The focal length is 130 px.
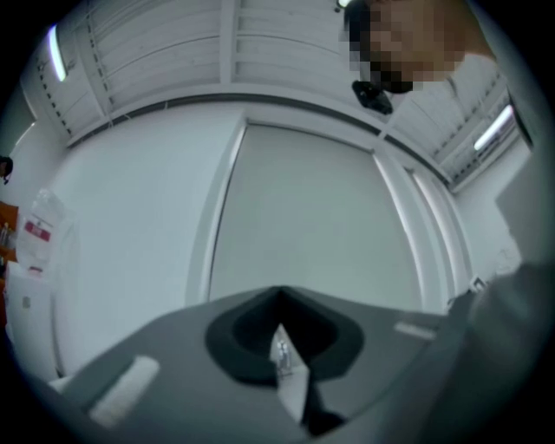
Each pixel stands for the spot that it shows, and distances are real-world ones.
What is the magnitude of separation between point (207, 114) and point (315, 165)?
101.2 centimetres

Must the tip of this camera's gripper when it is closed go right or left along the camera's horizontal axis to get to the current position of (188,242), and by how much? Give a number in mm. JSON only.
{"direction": "left", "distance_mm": 321}

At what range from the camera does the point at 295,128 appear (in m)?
1.155

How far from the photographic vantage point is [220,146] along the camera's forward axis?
2.136 feet

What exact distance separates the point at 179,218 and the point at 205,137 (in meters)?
0.576

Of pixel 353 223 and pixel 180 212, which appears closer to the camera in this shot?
pixel 180 212

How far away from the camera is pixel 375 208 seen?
87.4 cm

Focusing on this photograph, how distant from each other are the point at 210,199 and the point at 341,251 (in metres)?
0.710

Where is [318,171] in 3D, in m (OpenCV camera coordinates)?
(0.310, -0.382, 0.925)

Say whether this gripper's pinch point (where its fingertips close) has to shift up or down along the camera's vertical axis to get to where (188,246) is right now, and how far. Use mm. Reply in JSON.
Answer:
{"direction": "down", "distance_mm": 33}

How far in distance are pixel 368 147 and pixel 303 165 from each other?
1105mm

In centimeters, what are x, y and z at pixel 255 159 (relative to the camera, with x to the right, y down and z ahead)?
(-15.8, -44.6, 86.8)

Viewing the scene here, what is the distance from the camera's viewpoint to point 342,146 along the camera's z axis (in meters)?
1.197

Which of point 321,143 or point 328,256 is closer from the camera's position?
point 328,256

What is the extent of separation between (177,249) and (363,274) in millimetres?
892

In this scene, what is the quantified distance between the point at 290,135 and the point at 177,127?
3.168 feet

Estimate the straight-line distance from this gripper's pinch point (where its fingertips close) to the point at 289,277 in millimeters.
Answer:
500

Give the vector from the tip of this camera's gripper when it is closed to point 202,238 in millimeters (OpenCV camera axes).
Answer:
(-308, 15, 368)

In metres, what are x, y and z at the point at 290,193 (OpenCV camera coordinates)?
(0.080, -0.170, 0.777)

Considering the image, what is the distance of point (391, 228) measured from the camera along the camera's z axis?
2.703 ft

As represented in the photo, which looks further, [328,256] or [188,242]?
[328,256]

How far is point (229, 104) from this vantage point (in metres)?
0.971

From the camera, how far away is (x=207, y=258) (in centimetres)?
52.4

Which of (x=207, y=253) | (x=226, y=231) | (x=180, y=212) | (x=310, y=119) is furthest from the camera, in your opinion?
(x=310, y=119)

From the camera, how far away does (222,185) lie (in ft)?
2.218

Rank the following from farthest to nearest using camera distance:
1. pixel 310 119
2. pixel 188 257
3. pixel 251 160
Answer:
pixel 310 119 → pixel 251 160 → pixel 188 257

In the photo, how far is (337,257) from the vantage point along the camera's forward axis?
0.646 meters
